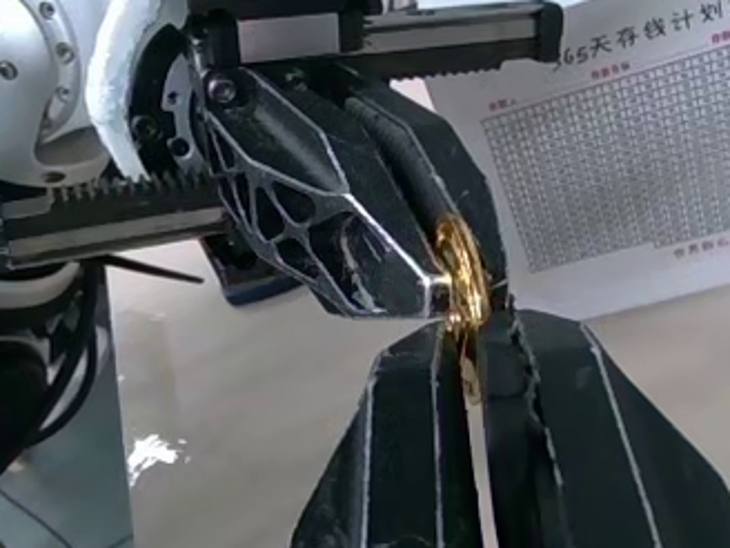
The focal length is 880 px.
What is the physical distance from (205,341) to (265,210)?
32.9 cm

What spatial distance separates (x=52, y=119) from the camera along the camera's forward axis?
0.843 ft

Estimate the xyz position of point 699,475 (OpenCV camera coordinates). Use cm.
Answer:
(2.6, 1.6, 6.7)

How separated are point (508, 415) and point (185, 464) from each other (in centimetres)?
32.6

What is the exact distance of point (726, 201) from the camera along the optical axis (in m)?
0.339

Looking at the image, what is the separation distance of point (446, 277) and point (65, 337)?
0.290 meters

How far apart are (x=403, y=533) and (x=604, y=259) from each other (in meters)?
0.317

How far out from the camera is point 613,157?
33.8 centimetres

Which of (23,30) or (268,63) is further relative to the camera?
(23,30)

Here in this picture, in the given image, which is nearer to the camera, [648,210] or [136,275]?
[648,210]

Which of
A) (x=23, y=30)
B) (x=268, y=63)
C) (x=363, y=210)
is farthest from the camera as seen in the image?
(x=23, y=30)

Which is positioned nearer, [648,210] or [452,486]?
[452,486]

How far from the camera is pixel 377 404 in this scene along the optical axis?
0.075m

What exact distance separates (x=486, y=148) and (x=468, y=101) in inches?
0.82

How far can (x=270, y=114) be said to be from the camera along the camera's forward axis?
0.142m

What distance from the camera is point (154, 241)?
0.178 m

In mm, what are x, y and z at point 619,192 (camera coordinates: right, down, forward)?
(100, -32, 346)

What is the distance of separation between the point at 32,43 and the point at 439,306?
181 mm

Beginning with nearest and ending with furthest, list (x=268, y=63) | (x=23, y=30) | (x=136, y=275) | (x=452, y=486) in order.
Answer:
1. (x=452, y=486)
2. (x=268, y=63)
3. (x=23, y=30)
4. (x=136, y=275)

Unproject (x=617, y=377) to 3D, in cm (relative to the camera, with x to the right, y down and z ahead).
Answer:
(2.2, 0.9, 7.7)

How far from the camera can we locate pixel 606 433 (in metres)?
0.070

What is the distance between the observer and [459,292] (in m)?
0.101

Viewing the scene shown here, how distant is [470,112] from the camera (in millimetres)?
339
